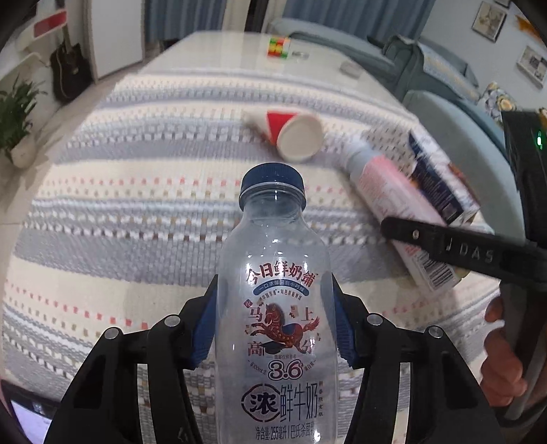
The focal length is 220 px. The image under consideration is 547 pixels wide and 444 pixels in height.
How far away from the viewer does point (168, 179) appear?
17.9 centimetres

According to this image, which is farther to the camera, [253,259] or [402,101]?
[402,101]

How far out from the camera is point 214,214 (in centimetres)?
17.0

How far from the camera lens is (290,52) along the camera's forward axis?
537 mm

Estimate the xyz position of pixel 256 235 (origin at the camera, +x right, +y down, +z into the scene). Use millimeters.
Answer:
(-8, 7, 105)

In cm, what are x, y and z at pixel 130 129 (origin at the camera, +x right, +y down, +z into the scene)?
(-17.8, -11.5, 20.9)

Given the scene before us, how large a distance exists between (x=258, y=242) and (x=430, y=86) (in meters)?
1.391

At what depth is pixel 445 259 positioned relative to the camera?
94mm

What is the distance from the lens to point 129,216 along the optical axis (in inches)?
5.98

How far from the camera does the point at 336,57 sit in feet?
2.133

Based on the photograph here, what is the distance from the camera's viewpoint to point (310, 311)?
0.278ft

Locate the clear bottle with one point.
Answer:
(275,274)

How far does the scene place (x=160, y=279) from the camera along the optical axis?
0.133 meters

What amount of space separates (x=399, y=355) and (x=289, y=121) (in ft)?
0.646

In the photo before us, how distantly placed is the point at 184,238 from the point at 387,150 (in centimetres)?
21.2

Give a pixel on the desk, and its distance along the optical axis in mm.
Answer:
[98, 203], 150 mm

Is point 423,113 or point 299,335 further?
point 423,113

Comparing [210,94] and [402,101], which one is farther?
[402,101]

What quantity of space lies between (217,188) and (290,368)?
153mm
